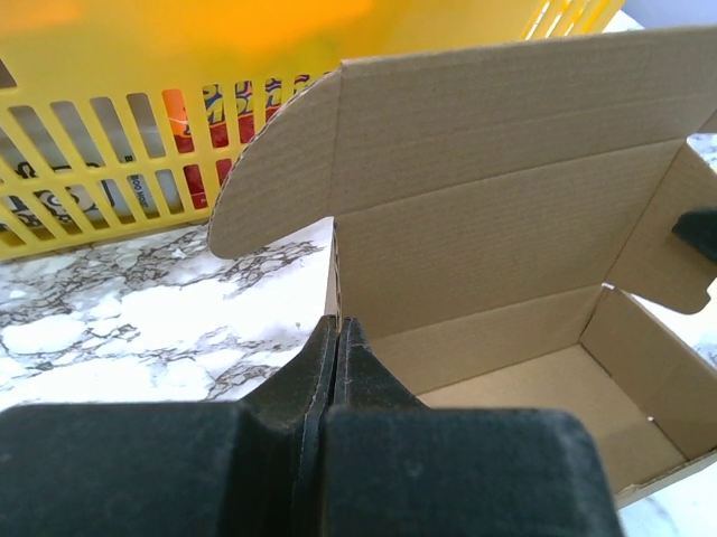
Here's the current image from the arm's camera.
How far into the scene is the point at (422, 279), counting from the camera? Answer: about 8 inches
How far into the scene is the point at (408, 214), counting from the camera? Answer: about 6 inches
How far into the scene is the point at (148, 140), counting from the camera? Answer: about 9 inches
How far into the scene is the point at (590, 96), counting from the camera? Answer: about 6 inches
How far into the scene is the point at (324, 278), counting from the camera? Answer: about 11 inches
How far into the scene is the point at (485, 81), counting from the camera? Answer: about 5 inches
